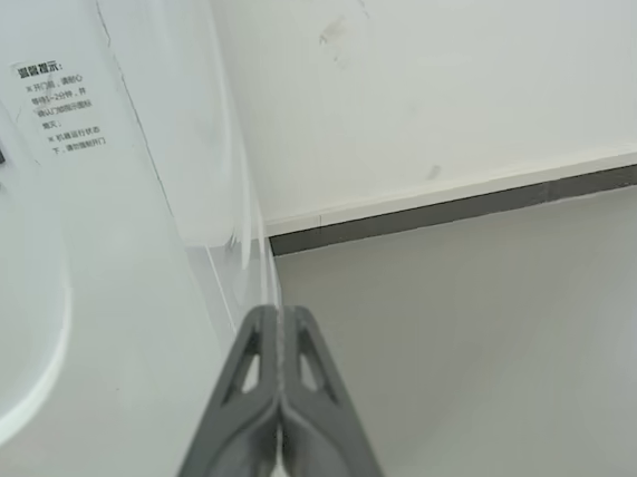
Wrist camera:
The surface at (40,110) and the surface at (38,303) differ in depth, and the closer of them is the surface at (40,110).
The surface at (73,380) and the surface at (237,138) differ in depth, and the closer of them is the surface at (73,380).
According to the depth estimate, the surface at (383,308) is 888 mm from the camera.
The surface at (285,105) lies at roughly 931 mm from the camera.
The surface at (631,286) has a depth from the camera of 822 mm.
